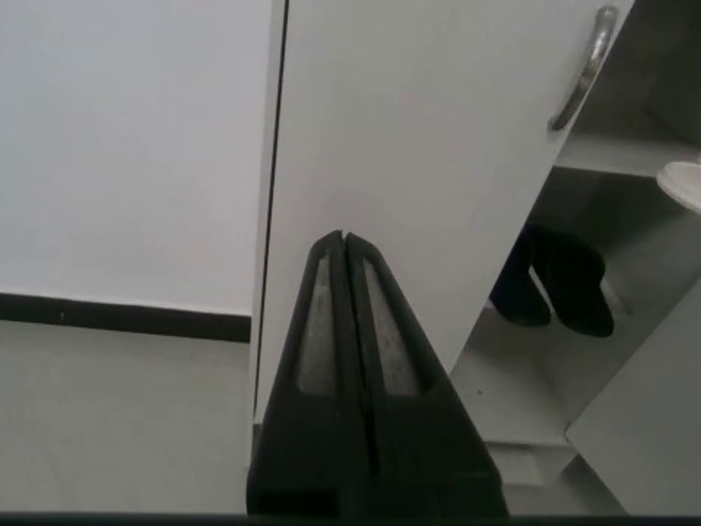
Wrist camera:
What's the camera depth reading for the spot at (298,222)?
Answer:
15.7 inches
Is the spot at (222,157) set back farther from the camera than the spot at (138,325)? Yes or no?
Answer:
no
Can you tell me whether the spot at (212,177) or the spot at (406,269) is closer to the camera?
Answer:
the spot at (406,269)
How far apart, point to point, are the spot at (222,157) and the spot at (92,462)?
Answer:
18.6 inches
What is the distance between the spot at (406,269) and the spot at (28,304), measured point to point?
Answer:
26.9 inches
Roughly how much farther back than the spot at (92,462) is the spot at (28,304)?
Answer:
4.7 inches
How far is it from the spot at (298,222) over to the spot at (212,177)?
Answer:
12.3 inches
